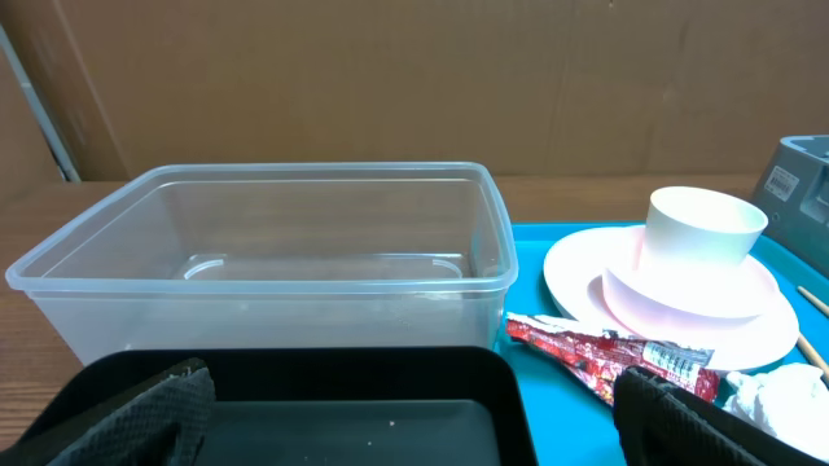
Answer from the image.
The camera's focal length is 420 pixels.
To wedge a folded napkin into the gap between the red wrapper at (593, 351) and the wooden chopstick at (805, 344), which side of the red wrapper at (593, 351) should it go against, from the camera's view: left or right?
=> Right.
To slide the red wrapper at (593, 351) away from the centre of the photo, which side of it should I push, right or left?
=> Left.
